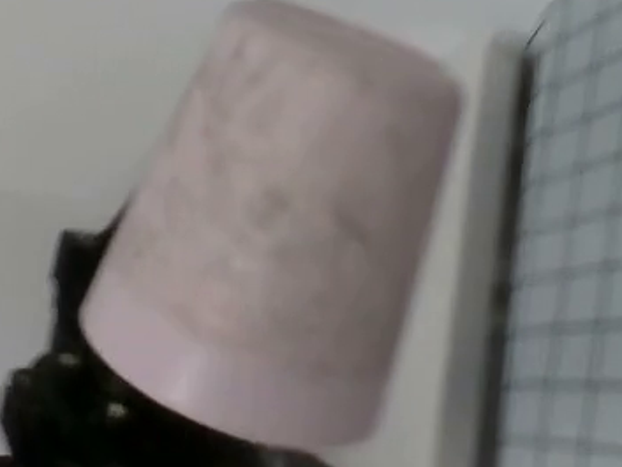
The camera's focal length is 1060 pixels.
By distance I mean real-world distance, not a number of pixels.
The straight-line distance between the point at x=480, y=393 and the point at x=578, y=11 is 29.1 centimetres.
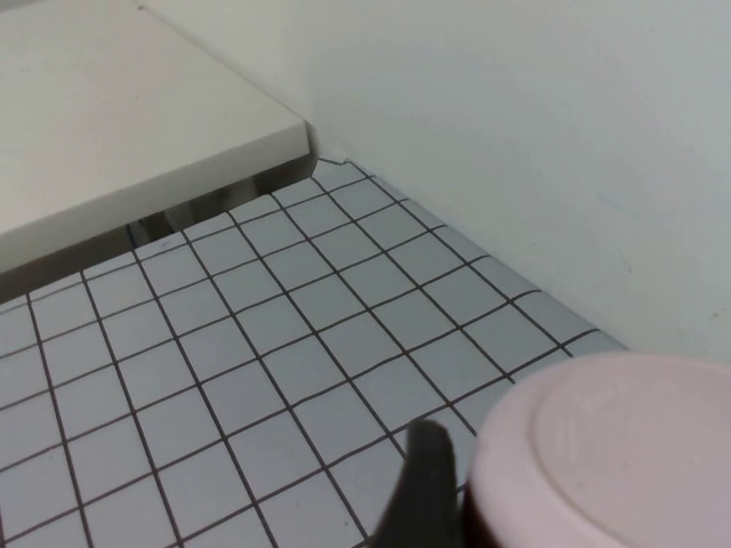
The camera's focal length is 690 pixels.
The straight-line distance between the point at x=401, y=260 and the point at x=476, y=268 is 5.9 centimetres.
